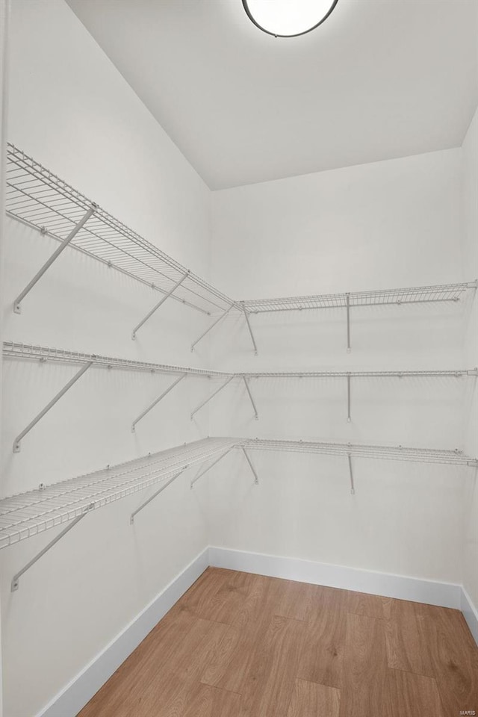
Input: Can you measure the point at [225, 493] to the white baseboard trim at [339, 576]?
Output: 0.71 m.
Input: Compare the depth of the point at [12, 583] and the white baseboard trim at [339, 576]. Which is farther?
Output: The white baseboard trim at [339, 576].
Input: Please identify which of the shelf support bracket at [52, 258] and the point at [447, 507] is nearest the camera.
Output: The shelf support bracket at [52, 258].
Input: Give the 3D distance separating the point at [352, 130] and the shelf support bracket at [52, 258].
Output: 1.53 m.
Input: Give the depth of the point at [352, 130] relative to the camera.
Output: 2.12 m.
